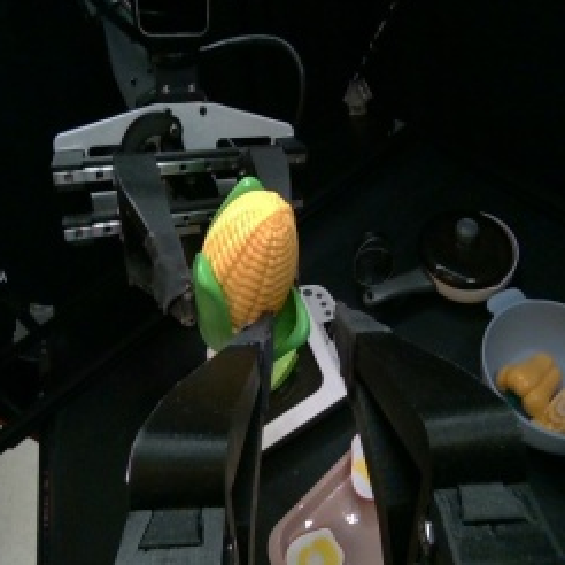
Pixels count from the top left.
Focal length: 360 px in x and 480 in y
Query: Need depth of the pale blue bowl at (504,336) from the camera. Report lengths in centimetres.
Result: It's about 40.6 cm away.
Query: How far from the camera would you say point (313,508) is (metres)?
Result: Approximately 0.400 m.
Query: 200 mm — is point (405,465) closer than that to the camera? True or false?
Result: True.
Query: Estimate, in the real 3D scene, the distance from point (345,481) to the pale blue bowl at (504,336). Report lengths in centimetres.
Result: I'd say 22.0 cm.
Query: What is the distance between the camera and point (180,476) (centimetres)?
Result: Roughly 7.0 cm.
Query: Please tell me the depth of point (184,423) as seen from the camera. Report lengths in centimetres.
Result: About 7.7 cm from the camera.
